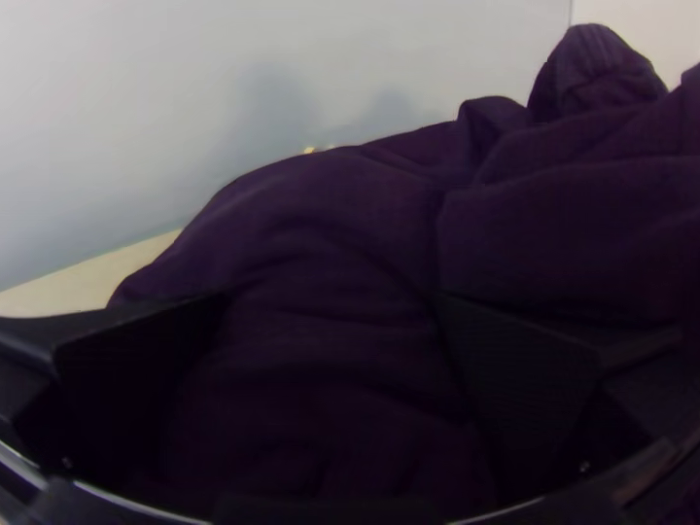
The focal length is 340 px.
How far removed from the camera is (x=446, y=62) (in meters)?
0.341

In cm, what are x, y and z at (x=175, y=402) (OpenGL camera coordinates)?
(-4.4, -3.8, -7.3)

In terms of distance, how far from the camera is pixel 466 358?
3.29 inches

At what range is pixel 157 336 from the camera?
0.066m

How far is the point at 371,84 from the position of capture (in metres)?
0.334

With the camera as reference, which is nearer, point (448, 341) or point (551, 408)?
point (551, 408)

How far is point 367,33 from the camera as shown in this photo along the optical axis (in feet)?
0.920

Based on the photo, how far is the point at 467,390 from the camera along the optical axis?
84 millimetres

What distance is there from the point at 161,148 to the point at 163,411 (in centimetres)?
31.5

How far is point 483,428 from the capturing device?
7.7 centimetres

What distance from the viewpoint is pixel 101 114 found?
0.234m

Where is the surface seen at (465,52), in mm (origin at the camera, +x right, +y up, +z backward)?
(148, 254, -337)

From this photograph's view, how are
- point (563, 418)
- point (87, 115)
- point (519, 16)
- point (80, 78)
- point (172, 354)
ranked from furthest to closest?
point (519, 16), point (87, 115), point (80, 78), point (172, 354), point (563, 418)

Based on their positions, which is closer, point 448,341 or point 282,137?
point 448,341

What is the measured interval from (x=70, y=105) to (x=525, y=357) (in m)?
0.377

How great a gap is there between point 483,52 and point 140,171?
443 mm

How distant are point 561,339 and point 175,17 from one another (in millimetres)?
324

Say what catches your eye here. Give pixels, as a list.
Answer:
- dark cloth [349, 224]
